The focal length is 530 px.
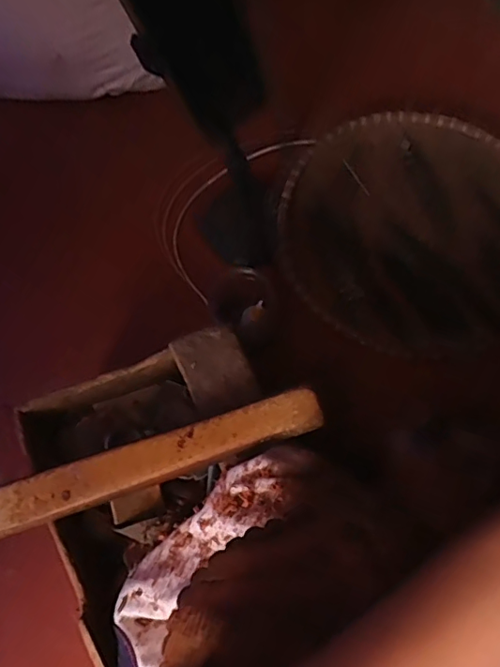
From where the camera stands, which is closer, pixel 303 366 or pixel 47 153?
pixel 303 366

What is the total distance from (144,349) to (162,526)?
1.427 feet

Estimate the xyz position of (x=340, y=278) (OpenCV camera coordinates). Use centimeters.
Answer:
(11.1, -6.4, 64.4)

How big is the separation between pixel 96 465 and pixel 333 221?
16.09 inches

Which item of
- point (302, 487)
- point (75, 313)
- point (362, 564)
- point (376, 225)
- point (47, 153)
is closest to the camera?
point (362, 564)

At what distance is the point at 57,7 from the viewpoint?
70.2 centimetres

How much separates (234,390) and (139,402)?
11.7 cm

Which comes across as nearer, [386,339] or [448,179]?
[386,339]

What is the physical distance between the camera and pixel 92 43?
727 millimetres

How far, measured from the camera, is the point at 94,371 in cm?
87.3

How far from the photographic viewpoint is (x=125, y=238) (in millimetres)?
802

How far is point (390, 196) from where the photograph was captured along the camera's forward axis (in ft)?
2.25

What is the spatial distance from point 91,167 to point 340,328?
40.9cm

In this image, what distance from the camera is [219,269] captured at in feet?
2.23

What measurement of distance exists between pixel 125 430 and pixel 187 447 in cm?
10.7

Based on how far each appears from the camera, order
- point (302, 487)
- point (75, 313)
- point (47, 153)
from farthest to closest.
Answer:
point (75, 313), point (47, 153), point (302, 487)

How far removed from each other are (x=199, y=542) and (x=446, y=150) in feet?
1.89

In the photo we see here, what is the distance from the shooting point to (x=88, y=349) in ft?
2.85

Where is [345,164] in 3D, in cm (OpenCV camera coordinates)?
(12.4, -20.7, 69.5)

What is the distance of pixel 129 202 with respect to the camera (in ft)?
2.58

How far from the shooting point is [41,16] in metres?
0.71

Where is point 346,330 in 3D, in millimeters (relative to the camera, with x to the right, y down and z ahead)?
(112, -2, 603)

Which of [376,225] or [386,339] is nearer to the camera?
[386,339]
